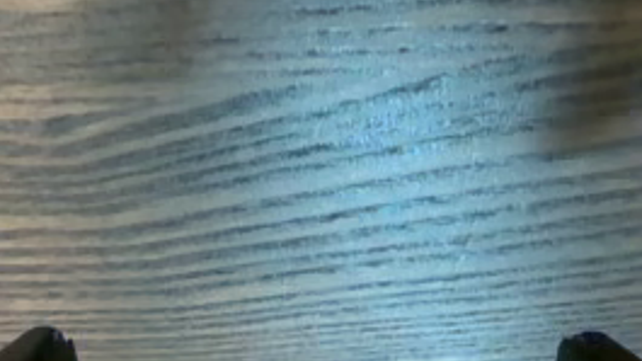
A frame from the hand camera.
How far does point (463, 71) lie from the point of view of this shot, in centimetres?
10.5
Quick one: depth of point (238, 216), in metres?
0.128
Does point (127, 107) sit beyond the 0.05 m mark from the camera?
Yes.
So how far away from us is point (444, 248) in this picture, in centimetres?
12.6
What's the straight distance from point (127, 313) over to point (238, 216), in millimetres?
34
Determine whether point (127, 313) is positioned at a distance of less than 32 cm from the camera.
Yes.
